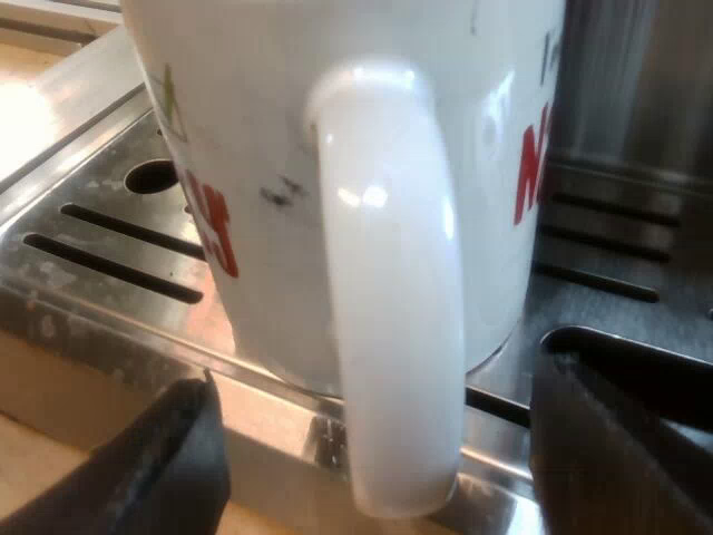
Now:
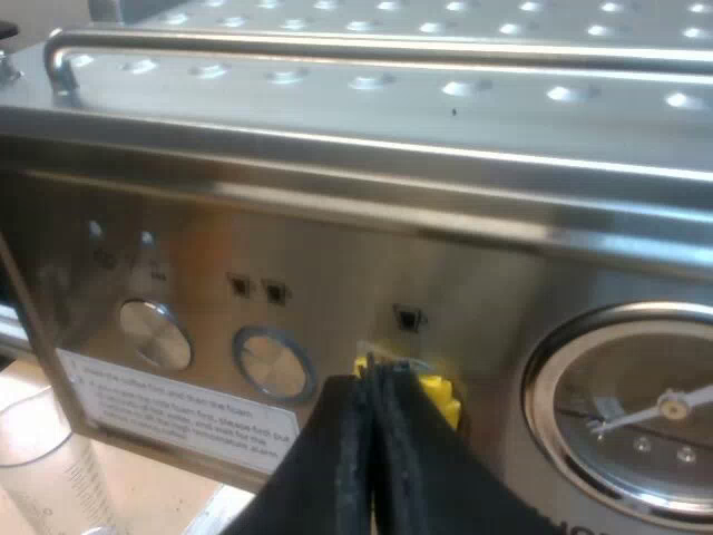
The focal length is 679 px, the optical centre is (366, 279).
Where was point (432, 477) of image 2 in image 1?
on the gripper
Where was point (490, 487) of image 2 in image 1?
on the gripper
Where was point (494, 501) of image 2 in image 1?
on the gripper
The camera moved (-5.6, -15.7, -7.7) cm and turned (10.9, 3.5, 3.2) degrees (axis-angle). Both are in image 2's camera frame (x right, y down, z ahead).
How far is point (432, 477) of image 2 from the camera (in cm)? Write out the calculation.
Same point in image 1: it moves with the camera, so can't triangulate
Depth ≈ 8.6 cm
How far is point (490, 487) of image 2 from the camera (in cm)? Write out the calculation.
Same point in image 1: it moves with the camera, so can't triangulate
Depth ≈ 8.7 cm
